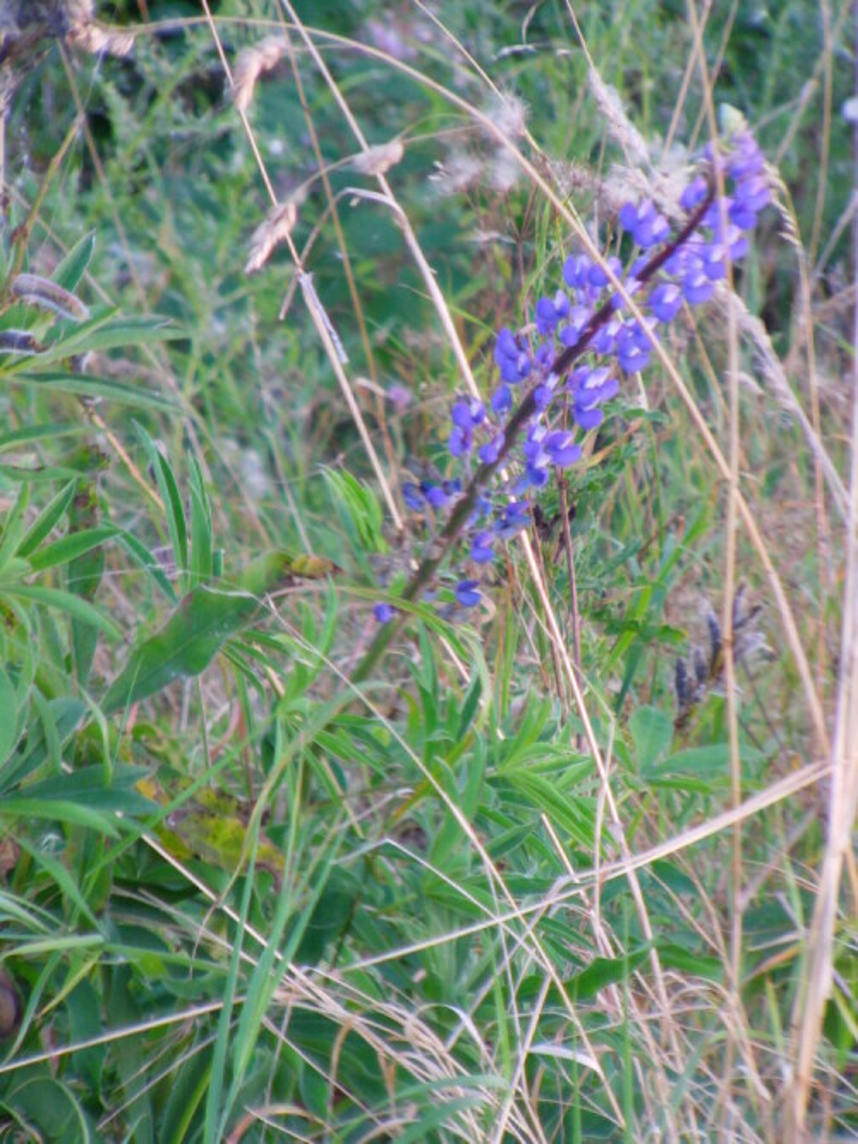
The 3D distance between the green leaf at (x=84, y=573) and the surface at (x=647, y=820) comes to 30 cm.
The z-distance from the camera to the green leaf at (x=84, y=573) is 88 cm.
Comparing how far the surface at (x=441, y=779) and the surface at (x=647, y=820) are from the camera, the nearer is the surface at (x=441, y=779).
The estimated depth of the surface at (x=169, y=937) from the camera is 85 cm.
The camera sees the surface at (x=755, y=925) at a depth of 95 cm.
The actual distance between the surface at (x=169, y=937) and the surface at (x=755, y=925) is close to 28 cm.
